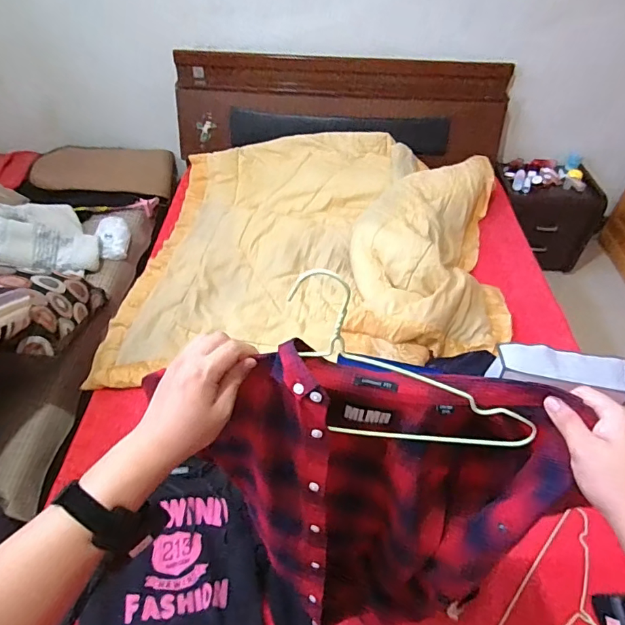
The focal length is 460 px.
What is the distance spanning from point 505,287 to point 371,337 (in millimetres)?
634

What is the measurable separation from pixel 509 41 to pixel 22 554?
102.40 inches

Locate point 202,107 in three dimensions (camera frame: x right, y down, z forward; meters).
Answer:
(-0.537, -0.996, 2.244)

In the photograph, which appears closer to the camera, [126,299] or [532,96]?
[126,299]

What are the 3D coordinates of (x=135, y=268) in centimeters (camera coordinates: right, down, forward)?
(-74.6, -18.5, 194.6)

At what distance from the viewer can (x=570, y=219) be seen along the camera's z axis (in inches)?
87.37

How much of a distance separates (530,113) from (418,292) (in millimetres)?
1528

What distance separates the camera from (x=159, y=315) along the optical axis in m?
1.529

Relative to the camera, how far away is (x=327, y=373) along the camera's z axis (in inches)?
20.26

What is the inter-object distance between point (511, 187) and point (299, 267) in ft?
4.074

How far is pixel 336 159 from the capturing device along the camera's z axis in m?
2.155

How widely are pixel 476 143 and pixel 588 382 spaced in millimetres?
1419

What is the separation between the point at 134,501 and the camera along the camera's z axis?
425 millimetres

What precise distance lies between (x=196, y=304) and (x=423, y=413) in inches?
46.71

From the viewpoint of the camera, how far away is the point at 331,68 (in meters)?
2.249

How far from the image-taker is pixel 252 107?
7.535 ft

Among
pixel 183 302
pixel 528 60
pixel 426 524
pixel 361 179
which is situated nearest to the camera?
pixel 426 524

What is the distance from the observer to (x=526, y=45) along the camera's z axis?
87.94 inches

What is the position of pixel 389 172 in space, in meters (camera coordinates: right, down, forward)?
(0.340, -0.618, 2.034)

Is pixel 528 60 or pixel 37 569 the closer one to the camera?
pixel 37 569

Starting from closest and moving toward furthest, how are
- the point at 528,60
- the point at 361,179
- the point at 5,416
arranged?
1. the point at 5,416
2. the point at 361,179
3. the point at 528,60

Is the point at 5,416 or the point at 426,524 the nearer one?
the point at 426,524

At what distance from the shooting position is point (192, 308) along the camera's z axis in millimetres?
1548
